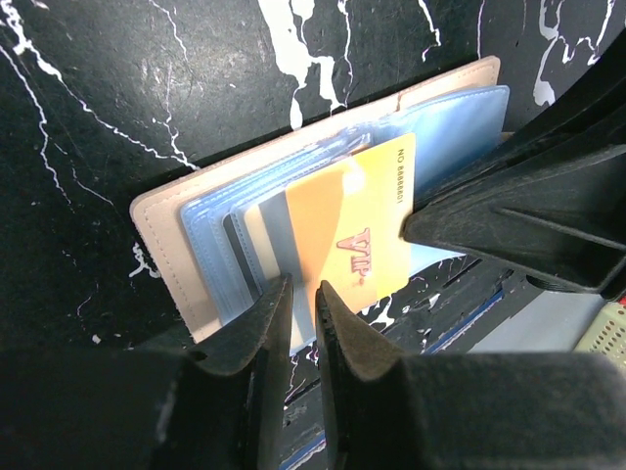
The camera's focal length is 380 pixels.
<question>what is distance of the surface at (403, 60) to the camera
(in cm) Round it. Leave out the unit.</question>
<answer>14</answer>
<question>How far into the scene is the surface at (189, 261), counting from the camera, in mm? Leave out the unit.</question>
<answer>123</answer>
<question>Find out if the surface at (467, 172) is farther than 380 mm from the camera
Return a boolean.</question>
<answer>False</answer>
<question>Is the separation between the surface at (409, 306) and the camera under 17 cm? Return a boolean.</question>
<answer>False</answer>
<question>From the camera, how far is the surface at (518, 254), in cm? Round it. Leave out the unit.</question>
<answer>16</answer>
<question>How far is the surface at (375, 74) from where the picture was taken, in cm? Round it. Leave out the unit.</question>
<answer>14</answer>
